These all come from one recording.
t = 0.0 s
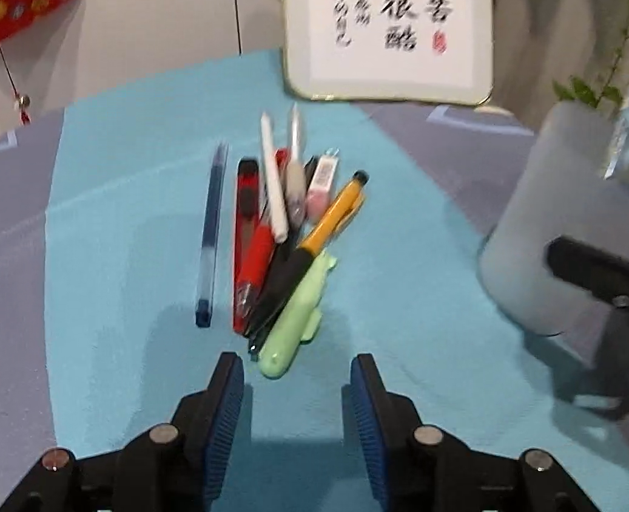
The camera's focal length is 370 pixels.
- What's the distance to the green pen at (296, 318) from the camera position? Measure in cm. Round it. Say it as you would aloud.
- sixteen centimetres
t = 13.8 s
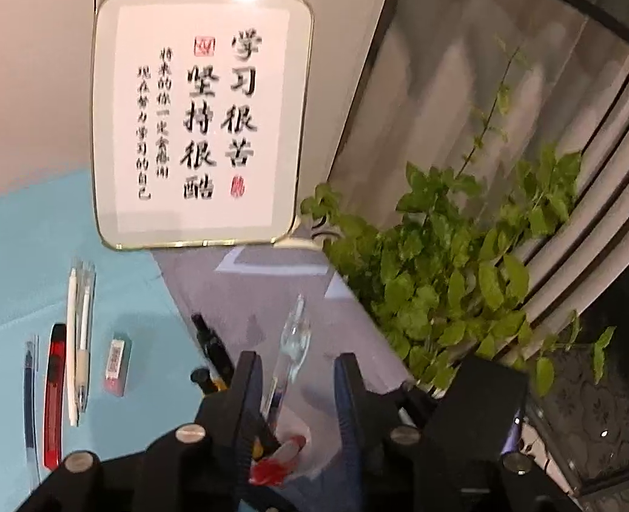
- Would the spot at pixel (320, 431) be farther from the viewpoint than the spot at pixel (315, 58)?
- no
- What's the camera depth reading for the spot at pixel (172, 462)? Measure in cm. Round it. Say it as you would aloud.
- seven centimetres
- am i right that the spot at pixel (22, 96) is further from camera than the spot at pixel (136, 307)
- yes
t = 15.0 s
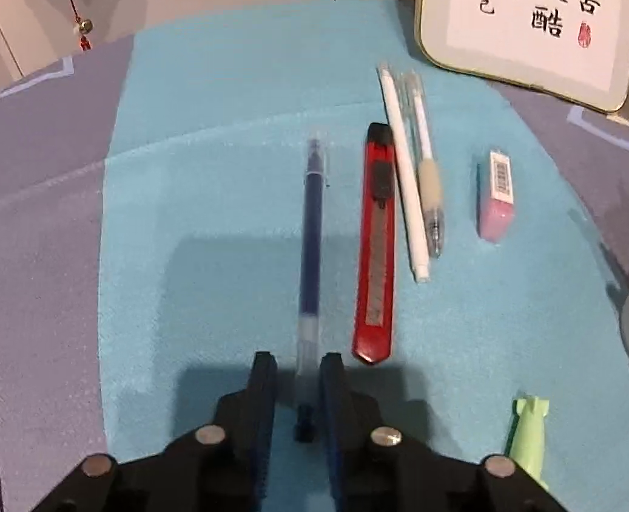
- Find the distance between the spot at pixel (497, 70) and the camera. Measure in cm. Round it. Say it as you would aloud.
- twenty-two centimetres
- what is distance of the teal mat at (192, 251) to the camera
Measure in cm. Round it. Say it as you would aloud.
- fifteen centimetres
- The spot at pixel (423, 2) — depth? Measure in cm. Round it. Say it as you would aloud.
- twenty centimetres
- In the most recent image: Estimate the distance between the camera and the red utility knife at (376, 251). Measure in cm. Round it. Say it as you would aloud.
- fifteen centimetres
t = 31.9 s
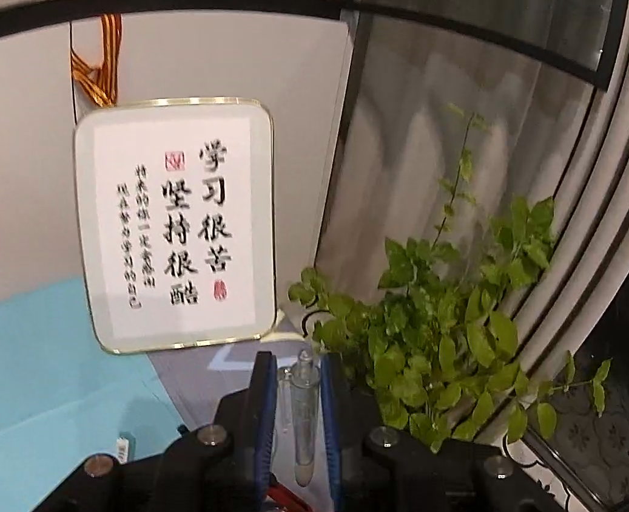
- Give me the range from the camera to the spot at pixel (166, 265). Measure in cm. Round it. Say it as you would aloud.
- thirty-three centimetres
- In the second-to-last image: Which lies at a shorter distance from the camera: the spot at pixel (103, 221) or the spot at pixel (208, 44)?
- the spot at pixel (103, 221)
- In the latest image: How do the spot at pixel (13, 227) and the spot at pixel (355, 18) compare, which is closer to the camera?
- the spot at pixel (13, 227)
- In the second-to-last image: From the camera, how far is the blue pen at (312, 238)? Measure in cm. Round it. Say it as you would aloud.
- fifteen centimetres
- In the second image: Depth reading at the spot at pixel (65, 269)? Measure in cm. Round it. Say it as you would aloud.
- twenty-nine centimetres
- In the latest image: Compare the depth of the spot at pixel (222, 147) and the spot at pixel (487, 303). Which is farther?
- the spot at pixel (487, 303)
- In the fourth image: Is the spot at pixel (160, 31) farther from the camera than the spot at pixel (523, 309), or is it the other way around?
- the spot at pixel (523, 309)
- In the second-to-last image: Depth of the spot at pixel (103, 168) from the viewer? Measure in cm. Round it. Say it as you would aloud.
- eighteen centimetres
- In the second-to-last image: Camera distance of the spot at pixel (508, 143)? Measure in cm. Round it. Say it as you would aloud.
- nineteen centimetres
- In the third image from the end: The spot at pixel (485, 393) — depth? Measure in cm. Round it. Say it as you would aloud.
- twelve centimetres
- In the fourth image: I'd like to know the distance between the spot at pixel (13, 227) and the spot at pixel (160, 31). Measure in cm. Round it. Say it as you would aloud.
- forty centimetres
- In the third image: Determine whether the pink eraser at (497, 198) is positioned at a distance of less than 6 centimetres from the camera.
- no
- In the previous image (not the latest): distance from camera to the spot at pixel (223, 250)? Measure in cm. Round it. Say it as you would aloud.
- fifteen centimetres
